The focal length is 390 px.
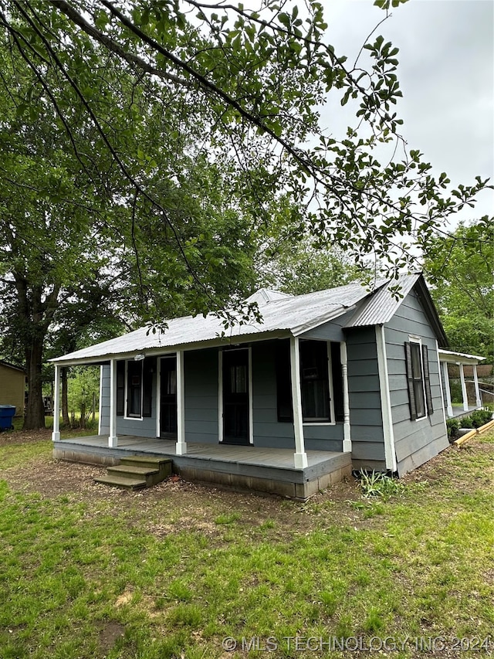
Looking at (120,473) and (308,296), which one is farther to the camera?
(308,296)

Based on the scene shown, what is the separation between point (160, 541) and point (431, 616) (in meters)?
2.63

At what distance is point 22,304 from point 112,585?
14314 mm

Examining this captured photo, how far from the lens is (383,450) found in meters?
5.89

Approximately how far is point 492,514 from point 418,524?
3.25ft

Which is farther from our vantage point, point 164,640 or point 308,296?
point 308,296

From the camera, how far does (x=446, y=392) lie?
40.8ft

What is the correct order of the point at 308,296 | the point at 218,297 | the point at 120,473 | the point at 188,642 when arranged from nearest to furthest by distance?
1. the point at 188,642
2. the point at 218,297
3. the point at 120,473
4. the point at 308,296

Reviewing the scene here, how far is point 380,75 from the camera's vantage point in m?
2.14

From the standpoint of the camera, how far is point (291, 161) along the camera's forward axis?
308 cm

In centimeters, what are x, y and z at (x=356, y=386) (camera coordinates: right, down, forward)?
(179, 93, 630)

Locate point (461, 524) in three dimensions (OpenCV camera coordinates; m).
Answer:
(2.31, 2.11, 4.17)

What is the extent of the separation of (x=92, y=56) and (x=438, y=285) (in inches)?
114

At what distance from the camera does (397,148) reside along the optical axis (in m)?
2.56

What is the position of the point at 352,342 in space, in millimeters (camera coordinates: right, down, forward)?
(1756, 219, 6438)

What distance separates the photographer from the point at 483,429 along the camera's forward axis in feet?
35.0

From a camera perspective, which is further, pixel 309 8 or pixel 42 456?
pixel 42 456

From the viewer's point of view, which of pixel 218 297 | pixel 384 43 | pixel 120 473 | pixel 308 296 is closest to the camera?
pixel 384 43

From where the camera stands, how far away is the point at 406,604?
110 inches

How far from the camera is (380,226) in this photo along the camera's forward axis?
267cm

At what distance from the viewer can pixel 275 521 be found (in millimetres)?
4508

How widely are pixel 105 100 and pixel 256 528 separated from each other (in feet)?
14.4

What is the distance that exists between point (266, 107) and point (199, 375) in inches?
245
